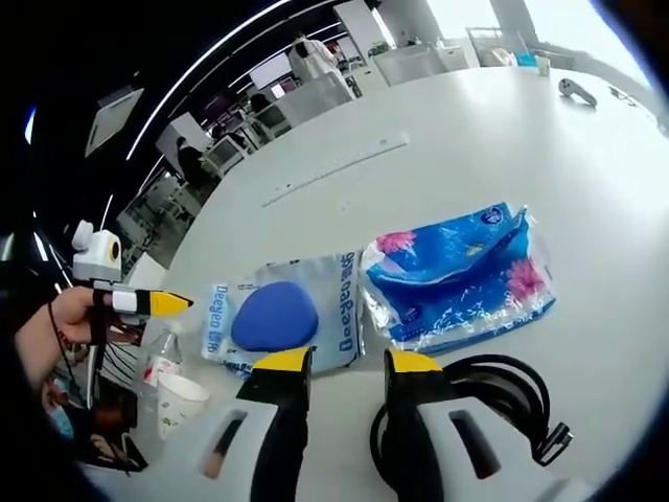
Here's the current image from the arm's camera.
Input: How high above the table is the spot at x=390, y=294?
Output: approximately 0.022 m
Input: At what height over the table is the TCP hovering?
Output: approximately 0.034 m
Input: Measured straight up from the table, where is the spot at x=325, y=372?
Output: approximately 0.000 m
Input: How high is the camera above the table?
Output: approximately 0.159 m
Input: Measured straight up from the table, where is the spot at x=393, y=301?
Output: approximately 0.017 m
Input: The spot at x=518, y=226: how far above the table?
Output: approximately 0.040 m
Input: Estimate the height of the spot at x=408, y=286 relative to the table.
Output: approximately 0.026 m
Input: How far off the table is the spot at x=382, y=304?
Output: approximately 0.023 m
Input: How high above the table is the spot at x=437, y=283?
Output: approximately 0.024 m
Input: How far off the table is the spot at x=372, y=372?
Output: approximately 0.000 m
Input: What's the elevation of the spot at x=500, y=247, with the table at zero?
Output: approximately 0.030 m
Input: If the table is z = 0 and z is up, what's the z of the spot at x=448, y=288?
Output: approximately 0.016 m
